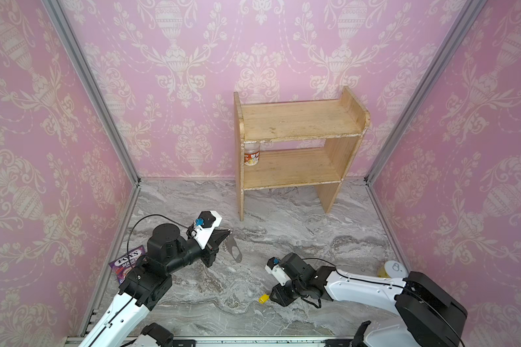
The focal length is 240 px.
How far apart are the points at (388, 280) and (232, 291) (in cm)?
52.2
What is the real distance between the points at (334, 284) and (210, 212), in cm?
34.5
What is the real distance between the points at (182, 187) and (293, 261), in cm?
72.0
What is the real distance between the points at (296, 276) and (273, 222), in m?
0.405
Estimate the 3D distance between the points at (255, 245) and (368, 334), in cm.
48.5
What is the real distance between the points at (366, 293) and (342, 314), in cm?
35.7
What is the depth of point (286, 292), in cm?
75.8
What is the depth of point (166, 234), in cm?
51.7
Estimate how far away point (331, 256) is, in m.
0.961
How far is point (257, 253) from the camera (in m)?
0.972
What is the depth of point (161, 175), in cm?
127.2
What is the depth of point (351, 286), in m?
0.554
